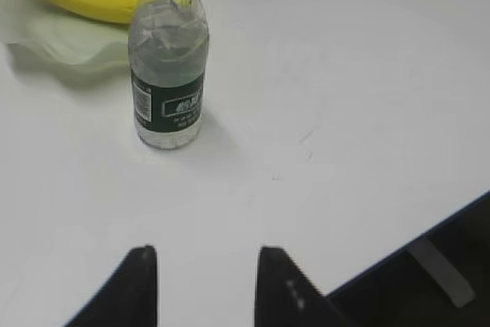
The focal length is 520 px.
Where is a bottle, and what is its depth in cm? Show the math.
Location: (169, 29)
Edge pixels: (129, 43), (207, 43)
Apparent size = 207 - 129 = 78 px
Real size: about 5.6 cm
Depth = focal length * real size / apparent size = 520 * 5.6 / 78 = 37.3 cm
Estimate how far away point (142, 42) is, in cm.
36.2
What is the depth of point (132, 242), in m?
0.38
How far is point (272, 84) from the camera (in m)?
0.50
